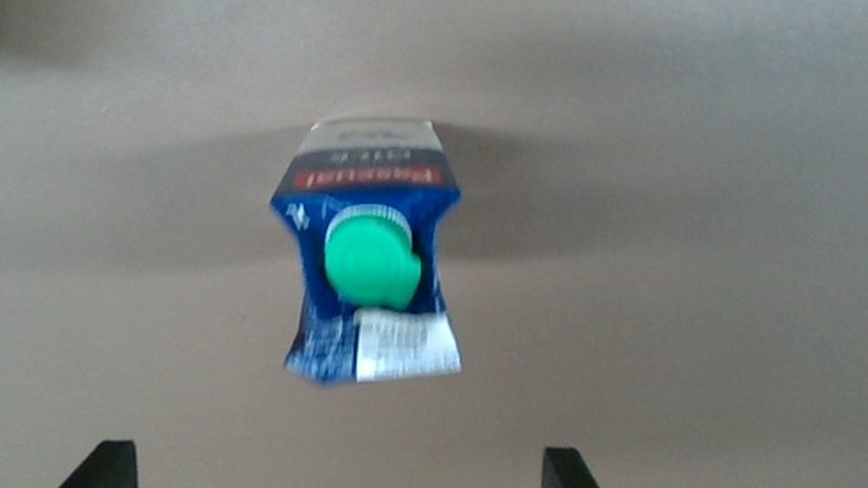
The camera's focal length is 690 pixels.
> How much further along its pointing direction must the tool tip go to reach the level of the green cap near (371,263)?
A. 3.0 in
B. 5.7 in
A. 3.0 in
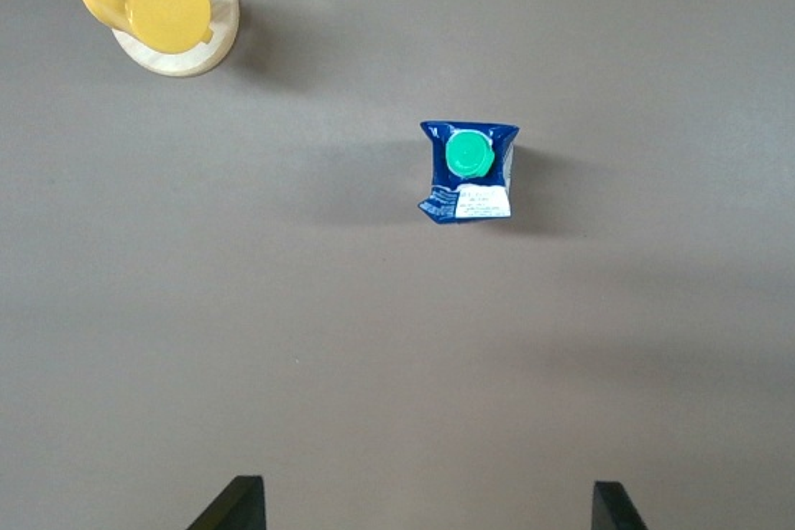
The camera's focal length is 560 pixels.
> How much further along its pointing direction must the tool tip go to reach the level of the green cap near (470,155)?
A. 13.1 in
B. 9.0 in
B. 9.0 in
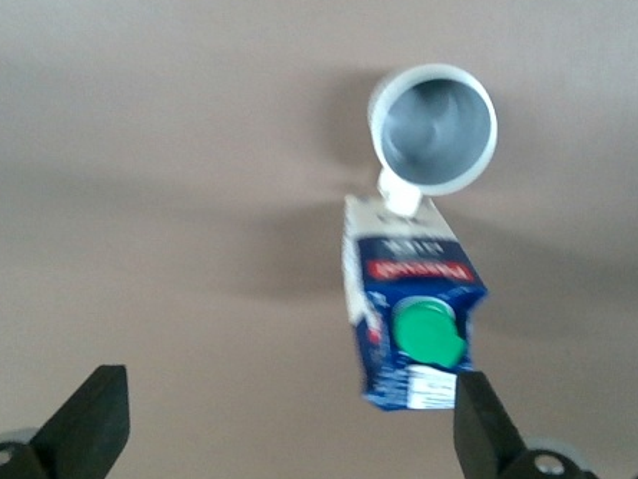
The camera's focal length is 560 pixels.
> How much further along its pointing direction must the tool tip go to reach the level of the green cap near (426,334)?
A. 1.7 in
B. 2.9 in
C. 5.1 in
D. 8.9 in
C. 5.1 in
